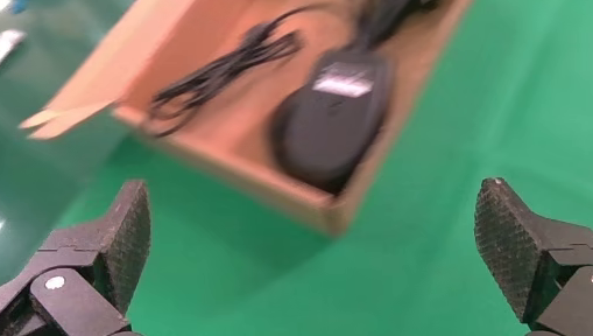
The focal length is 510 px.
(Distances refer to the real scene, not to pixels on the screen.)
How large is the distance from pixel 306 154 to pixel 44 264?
22.8cm

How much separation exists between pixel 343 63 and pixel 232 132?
10.2 cm

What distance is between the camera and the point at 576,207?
12.77 inches

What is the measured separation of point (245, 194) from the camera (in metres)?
0.378

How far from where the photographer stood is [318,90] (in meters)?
0.346

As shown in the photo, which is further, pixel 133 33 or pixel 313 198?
pixel 133 33

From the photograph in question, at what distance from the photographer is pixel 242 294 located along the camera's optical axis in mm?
347

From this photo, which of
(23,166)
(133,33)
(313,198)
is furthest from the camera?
(23,166)

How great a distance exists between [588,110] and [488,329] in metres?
0.167

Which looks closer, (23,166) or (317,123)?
(317,123)

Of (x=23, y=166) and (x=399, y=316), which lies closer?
(x=399, y=316)

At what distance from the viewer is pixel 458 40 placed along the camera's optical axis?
0.399 meters

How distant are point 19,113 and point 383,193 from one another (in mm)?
1570

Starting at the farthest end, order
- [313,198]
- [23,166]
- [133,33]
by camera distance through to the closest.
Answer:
[23,166]
[133,33]
[313,198]

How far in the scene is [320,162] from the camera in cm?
32.5

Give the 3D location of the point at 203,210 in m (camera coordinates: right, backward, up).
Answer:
(-0.071, -0.381, -0.032)

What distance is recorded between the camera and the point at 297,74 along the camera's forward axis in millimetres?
408

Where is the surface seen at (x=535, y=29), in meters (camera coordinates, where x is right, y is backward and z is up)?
(0.180, -0.387, 0.104)

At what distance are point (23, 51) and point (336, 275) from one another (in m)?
1.767

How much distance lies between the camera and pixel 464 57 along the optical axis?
391mm

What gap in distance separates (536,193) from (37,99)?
1632mm

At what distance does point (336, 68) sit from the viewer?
35.1 centimetres

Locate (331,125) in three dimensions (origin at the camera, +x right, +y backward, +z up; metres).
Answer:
(0.022, -0.334, 0.028)
